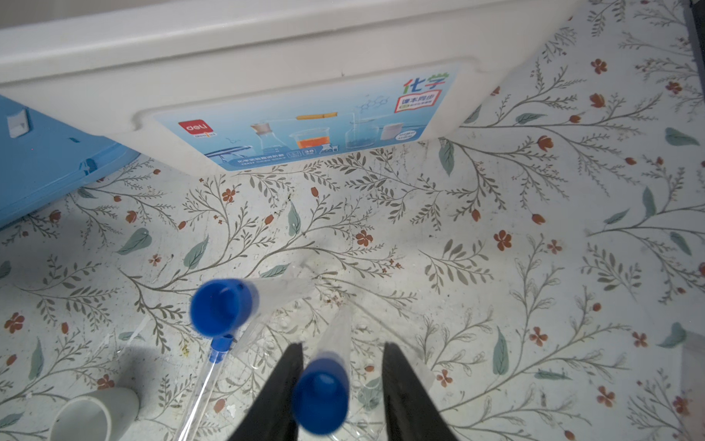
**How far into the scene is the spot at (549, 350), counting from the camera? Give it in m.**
0.227

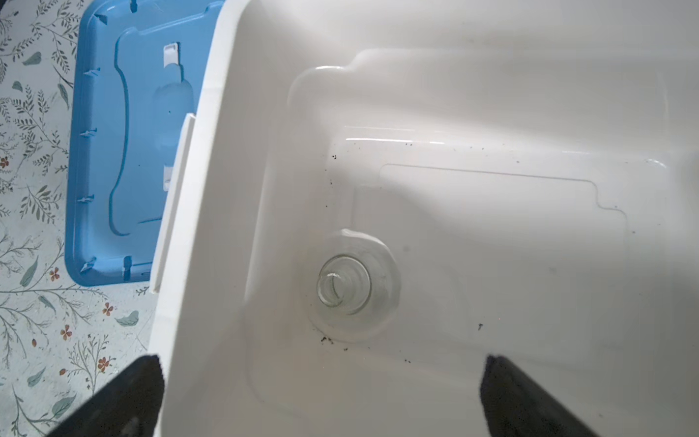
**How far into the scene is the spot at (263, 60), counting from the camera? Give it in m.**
0.175

